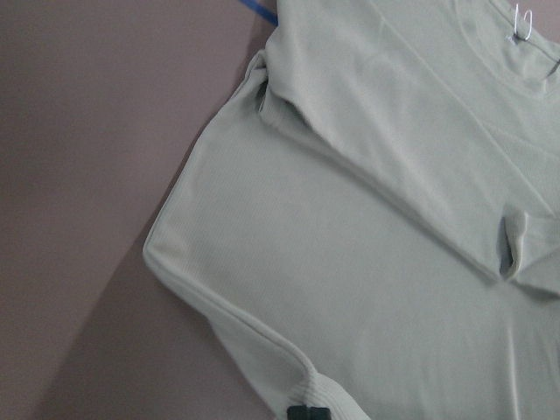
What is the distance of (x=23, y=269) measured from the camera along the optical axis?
293 millimetres

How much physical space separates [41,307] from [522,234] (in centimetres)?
49.0

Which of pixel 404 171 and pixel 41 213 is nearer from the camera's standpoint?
pixel 41 213

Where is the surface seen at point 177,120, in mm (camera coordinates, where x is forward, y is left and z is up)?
(346, 88, 78)

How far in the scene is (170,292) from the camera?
12.91 inches

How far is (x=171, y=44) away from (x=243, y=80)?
2.69 inches

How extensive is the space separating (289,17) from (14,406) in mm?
394

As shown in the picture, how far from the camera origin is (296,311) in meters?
0.36

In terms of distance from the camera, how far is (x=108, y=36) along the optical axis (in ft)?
1.09

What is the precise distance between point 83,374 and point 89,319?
1.57 inches

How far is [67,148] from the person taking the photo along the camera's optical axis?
313 mm

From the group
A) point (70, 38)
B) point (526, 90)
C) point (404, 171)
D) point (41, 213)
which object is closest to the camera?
point (41, 213)

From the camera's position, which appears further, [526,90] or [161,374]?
[526,90]

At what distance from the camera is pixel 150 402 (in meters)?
0.31

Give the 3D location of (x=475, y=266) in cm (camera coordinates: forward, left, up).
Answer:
(44.3, -21.2, -5.9)

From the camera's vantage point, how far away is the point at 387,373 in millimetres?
384

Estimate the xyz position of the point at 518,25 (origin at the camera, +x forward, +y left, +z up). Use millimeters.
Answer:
(515, -303, 238)

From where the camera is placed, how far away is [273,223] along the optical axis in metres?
0.37

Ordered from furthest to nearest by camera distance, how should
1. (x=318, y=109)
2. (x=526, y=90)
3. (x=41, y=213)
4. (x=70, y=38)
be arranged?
1. (x=526, y=90)
2. (x=318, y=109)
3. (x=70, y=38)
4. (x=41, y=213)

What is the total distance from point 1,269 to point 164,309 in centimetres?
11.8

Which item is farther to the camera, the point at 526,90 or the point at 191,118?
the point at 526,90

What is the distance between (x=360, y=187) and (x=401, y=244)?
72 millimetres

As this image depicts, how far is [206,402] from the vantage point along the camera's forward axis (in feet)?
1.07
